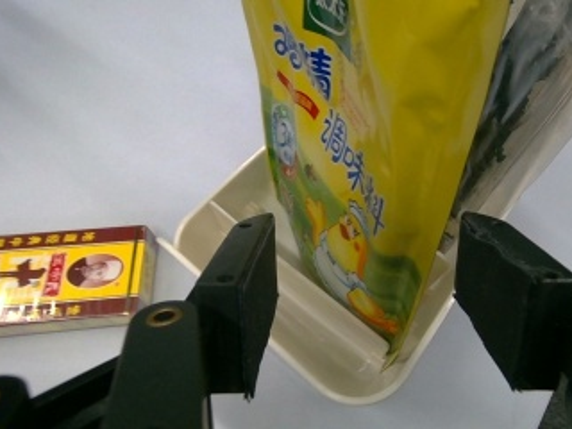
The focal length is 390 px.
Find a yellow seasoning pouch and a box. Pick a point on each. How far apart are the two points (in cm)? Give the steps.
Yellow seasoning pouch: pixel (374, 67), depth ≈ 10.2 cm
Box: pixel (56, 281), depth ≈ 23.2 cm
Gap across the image ≈ 19.5 cm
Depth gap = 23.2 - 10.2 = 13.0 cm
Total distance = sqrt(gap across the image^2 + depth gap^2) = sqrt(19.5^2 + 13.0^2) = 23.4 cm
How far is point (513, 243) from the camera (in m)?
0.083
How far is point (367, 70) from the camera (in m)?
0.110
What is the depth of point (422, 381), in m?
0.240
